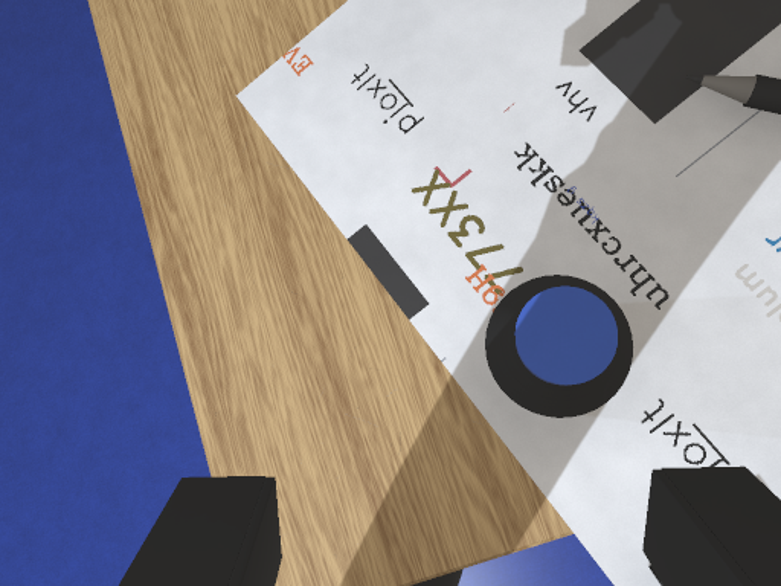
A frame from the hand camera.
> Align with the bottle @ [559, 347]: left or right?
right
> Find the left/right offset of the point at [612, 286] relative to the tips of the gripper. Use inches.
right by 4
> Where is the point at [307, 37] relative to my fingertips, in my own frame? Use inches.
left by 2, up by 4 and forward by 13
